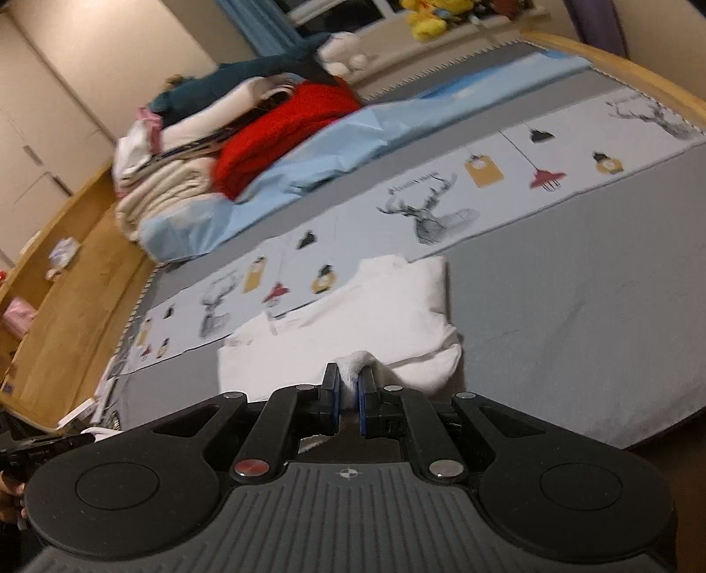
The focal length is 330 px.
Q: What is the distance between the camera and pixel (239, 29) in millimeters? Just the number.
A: 1448
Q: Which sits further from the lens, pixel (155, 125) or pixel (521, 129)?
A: pixel (155, 125)
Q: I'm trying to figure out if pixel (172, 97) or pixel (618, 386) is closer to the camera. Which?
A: pixel (618, 386)
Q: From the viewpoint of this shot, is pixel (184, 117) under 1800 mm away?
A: yes
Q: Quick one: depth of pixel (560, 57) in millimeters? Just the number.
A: 698
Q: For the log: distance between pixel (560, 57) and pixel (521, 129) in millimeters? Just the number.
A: 502
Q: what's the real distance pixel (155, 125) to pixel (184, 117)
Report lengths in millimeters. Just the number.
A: 131
